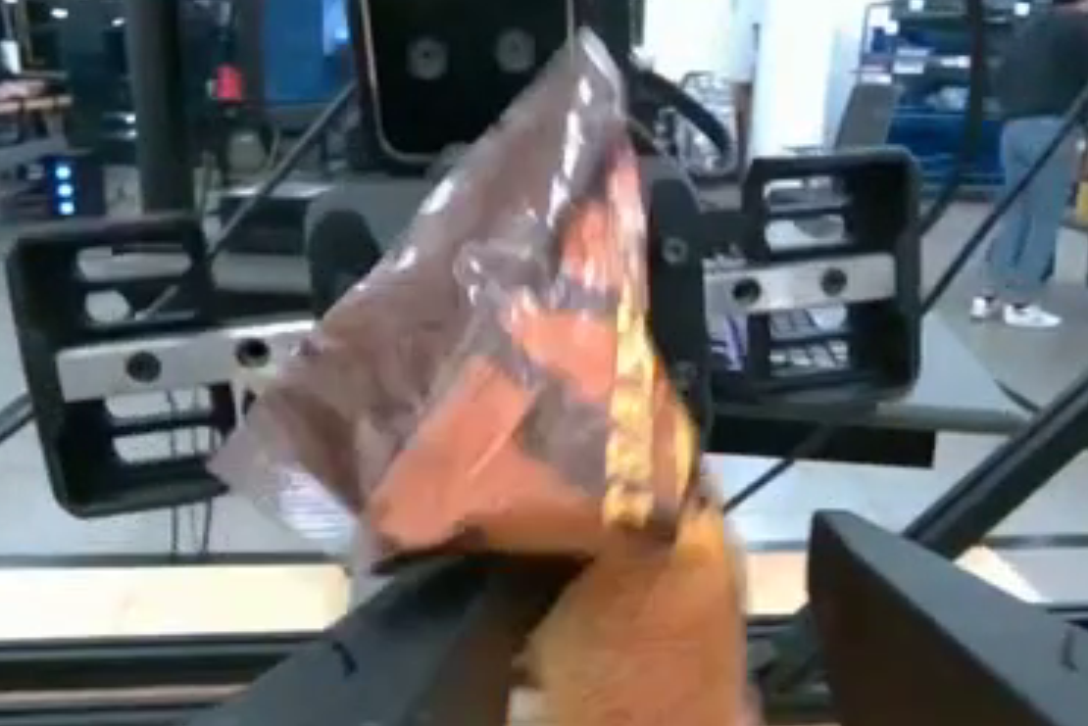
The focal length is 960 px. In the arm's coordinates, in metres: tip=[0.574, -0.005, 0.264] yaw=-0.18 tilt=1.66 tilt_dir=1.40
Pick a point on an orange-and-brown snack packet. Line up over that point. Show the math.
Orange-and-brown snack packet: at (504, 436)
Spot straight below the gripper: (651, 630)
Gap right in the picture ≈ -0.016 m
Gap up in the picture ≈ -0.011 m (as if seen from straight overhead; perspective puts the point's pixel above the landing spot)
Picture right, in the arm's axes = (cos(yaw), sin(yaw)) = (cos(-0.18), sin(-0.18)) = (0.984, -0.179)
Picture up, in the arm's axes = (-sin(yaw), cos(yaw)) = (0.179, 0.984)
Move = gap right × picture right + gap up × picture up = -0.016 × (0.984, -0.179) + (-0.011) × (0.179, 0.984) = (-0.018, -0.008) m
New position = tip + move = (0.574, -0.005) + (-0.018, -0.008) = (0.556, -0.013) m
Distance to move = √((-0.018)² + (-0.008)²) = 0.01970 m
Lined up before the move (within 0.02 m)? 0.01970 < 0.02, so yes
